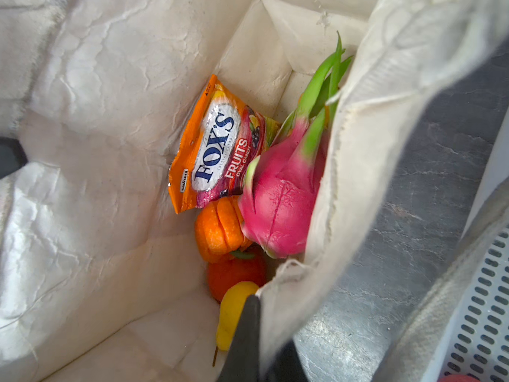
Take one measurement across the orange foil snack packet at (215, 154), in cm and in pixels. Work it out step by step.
Physical size: about 11.6 cm
Edge pixels: (185, 210), (244, 103)
Apparent size = sqrt((244 - 185)^2 + (210 - 103)^2) = 122 px
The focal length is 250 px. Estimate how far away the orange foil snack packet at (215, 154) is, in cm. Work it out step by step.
Distance from the camera = focal length * physical size / apparent size = 250 * 11.6 / 122 = 23.8 cm
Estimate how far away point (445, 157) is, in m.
0.281
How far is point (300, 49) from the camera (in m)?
0.265
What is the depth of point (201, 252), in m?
0.280
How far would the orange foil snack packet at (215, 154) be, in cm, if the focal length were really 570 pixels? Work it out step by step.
Distance from the camera = focal length * physical size / apparent size = 570 * 11.6 / 122 = 54.2 cm
